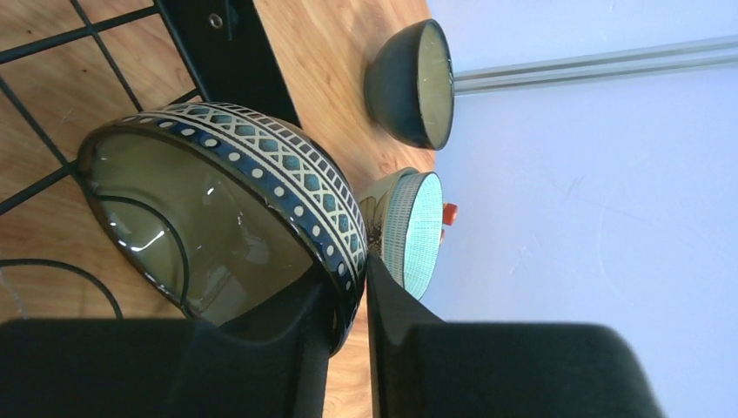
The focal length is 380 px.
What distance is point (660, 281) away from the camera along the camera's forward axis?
0.46 metres

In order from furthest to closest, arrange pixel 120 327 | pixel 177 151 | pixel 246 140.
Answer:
pixel 177 151, pixel 246 140, pixel 120 327

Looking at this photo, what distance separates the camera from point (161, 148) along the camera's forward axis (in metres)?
0.13

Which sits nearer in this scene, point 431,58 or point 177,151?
point 177,151

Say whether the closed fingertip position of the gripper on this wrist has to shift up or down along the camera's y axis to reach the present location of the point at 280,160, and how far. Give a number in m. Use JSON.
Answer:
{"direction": "up", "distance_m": 0.032}

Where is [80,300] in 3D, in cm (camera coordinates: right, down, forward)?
(-11.9, 3.9, 15.5)

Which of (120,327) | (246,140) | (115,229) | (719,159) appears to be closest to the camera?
(120,327)

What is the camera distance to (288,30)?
269 millimetres

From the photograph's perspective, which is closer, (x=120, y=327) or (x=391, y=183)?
(x=120, y=327)

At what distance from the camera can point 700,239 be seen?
0.46 m

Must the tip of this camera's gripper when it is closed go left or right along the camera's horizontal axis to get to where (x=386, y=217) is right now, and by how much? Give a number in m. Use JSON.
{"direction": "right", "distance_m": 0.022}

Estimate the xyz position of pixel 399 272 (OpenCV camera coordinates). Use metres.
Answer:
(0.025, 0.048, 0.277)

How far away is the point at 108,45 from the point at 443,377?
196 mm

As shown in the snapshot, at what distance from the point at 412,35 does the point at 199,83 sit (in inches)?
8.72

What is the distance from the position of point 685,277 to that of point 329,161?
0.53 meters

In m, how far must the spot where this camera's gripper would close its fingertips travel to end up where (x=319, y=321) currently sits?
0.05

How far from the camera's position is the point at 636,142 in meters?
0.53

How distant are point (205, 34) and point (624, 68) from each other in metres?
0.62

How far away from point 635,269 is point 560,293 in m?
0.10

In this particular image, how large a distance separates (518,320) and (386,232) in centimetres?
33.6

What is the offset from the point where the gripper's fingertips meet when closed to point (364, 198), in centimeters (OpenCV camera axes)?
(0.5, -2.6, 15.4)

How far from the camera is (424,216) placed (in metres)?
0.37

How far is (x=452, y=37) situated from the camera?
23.39 inches

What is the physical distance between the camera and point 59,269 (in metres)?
0.15

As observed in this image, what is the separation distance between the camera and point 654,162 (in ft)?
1.67

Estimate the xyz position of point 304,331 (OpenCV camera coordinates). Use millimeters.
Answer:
(-13, 26, 79)
